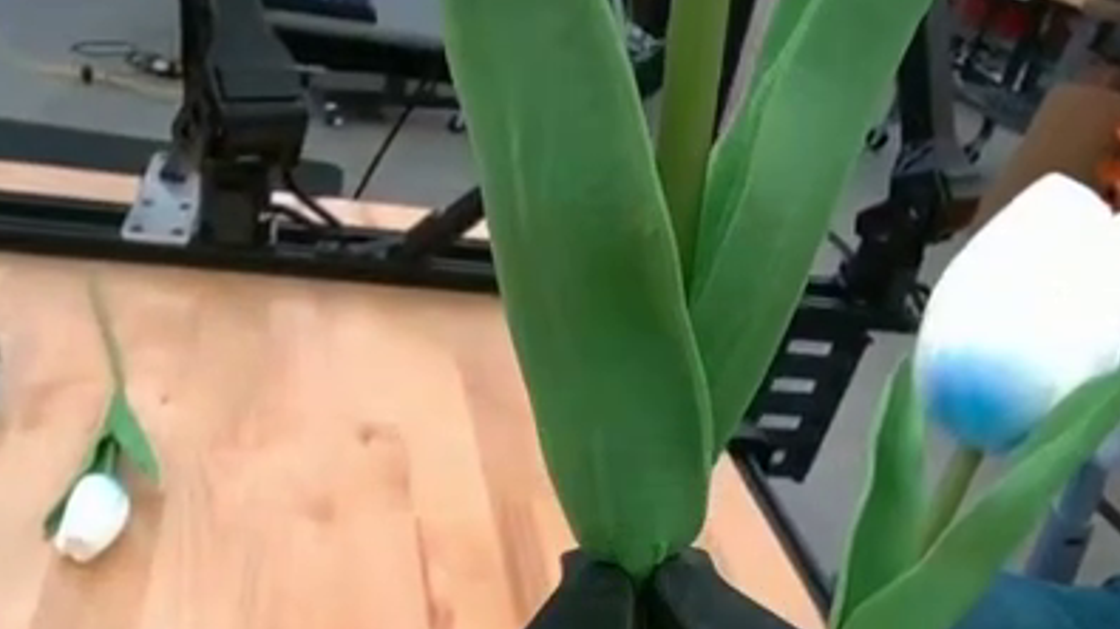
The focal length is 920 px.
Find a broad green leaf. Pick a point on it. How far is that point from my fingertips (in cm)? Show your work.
Where the fingertips would meet: at (628, 609), depth ≈ 11.0 cm
Broad green leaf: at (565, 157), depth ≈ 9.7 cm
Forward = object depth - fingertip depth = 9.7 - 11.0 = -1.3 cm
Right of the fingertips ≈ -0.8 cm
Down from the fingertips ≈ -5.0 cm
Total distance = √(forward² + right² + down²) = √((-1.3)² + (-0.8)² + (-5.0)²) = 5.2 cm
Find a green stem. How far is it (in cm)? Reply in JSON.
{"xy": [696, 109], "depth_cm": 10.7}
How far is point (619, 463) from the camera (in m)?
0.106
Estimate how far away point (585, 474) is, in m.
0.107
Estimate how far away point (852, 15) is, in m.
0.105
